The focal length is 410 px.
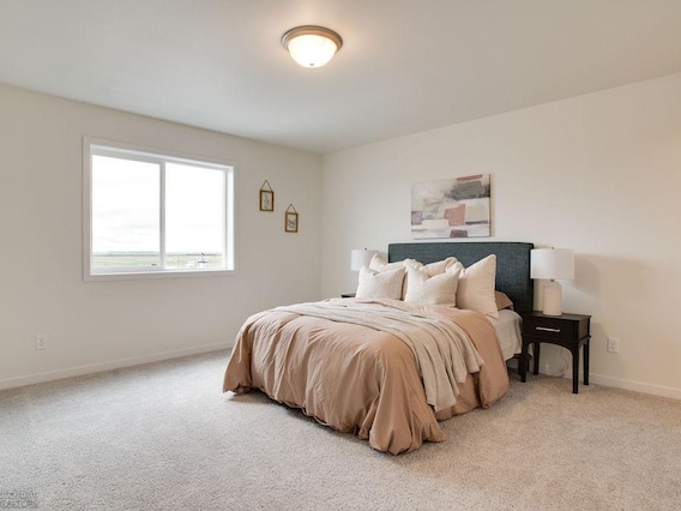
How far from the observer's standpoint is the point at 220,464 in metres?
2.16

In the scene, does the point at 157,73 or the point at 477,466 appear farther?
the point at 157,73

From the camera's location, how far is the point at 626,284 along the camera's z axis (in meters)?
3.28

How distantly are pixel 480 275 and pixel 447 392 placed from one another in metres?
1.33

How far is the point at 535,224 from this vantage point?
12.5 ft

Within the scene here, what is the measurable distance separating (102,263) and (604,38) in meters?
4.48

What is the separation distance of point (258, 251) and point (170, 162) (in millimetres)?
1413

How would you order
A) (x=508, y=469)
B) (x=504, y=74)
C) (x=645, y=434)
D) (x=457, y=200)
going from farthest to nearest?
(x=457, y=200) > (x=504, y=74) > (x=645, y=434) > (x=508, y=469)

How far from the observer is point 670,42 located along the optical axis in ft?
8.48

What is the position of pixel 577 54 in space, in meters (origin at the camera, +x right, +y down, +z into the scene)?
(1.62, -1.37, 2.75)

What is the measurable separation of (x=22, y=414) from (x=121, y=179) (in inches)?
89.0

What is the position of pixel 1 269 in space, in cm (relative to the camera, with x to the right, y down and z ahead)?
(-275, 11, 340)

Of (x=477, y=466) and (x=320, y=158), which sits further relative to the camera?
(x=320, y=158)

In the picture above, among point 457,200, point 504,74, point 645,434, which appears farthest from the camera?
point 457,200

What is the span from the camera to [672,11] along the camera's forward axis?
225cm

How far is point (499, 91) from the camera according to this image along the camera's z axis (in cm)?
342

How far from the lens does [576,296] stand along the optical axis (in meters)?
3.55

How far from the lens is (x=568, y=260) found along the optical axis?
328 centimetres

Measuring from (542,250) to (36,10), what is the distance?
3765 mm

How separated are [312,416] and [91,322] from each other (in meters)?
2.44

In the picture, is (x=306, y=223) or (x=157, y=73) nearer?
(x=157, y=73)

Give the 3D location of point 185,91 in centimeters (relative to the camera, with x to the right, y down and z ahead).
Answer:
(-131, -138, 348)

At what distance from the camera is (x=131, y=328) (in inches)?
161
